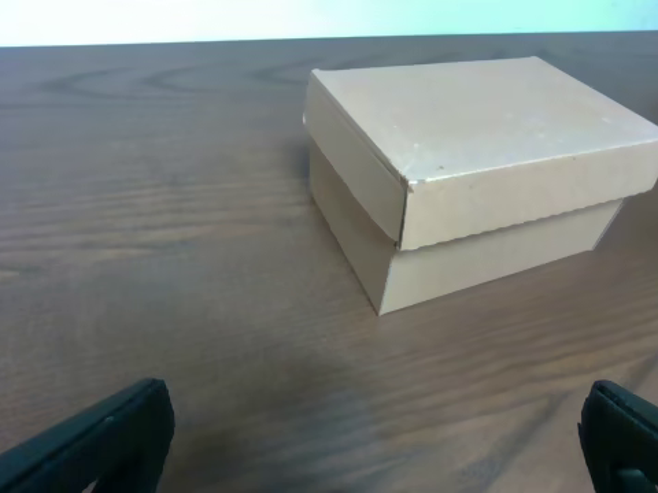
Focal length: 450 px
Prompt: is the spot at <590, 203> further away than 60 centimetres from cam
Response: No

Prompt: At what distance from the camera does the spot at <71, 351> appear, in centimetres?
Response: Around 25.3 centimetres

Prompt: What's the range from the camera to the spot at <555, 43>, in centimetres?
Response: Around 67.2 centimetres

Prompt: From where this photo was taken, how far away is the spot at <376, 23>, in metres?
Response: Around 0.615 metres

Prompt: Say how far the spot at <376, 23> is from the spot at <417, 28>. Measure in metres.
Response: Around 0.067 metres

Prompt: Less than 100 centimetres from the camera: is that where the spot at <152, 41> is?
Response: Yes

